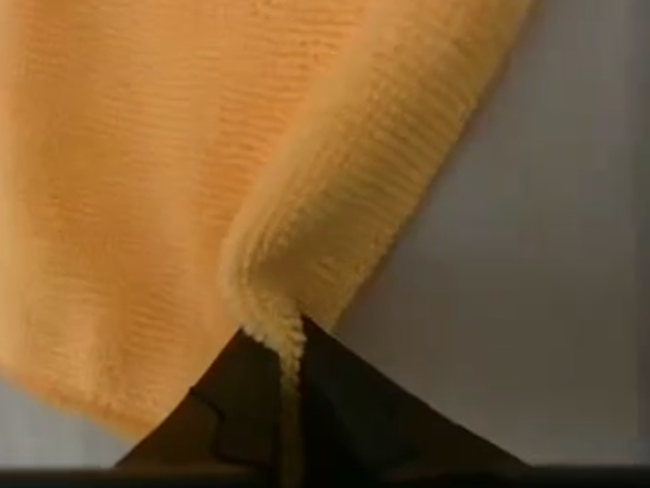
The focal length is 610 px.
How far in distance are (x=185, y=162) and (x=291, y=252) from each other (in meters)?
0.03

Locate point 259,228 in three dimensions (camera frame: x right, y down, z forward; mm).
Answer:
(-11, -3, 101)

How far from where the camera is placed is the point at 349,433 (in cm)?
6.7

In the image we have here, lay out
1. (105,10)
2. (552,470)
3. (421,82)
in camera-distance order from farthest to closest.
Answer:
(105,10)
(421,82)
(552,470)

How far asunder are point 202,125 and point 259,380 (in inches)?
2.30

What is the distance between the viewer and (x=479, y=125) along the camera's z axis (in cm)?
10.6

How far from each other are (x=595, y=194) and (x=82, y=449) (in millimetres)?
123

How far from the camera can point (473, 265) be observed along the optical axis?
109 millimetres

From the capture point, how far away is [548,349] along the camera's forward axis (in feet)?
0.35

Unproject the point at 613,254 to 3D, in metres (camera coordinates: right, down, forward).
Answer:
(0.045, 0.002, 0.103)

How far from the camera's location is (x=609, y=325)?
105 mm

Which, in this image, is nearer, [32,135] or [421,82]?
[421,82]

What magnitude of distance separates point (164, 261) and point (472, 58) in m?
0.07

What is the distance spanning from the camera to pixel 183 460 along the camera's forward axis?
0.188 feet

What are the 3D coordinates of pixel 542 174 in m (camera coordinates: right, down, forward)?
(0.035, -0.011, 0.105)

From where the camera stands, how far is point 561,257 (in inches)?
4.15

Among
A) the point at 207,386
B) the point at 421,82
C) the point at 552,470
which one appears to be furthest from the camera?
the point at 421,82

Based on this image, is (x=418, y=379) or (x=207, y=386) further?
(x=418, y=379)

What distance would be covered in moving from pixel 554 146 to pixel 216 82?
0.197ft

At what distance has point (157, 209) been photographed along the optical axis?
12.2 cm

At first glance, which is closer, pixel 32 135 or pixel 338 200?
pixel 338 200

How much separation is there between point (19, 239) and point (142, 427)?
50 millimetres

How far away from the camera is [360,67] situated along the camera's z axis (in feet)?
0.32
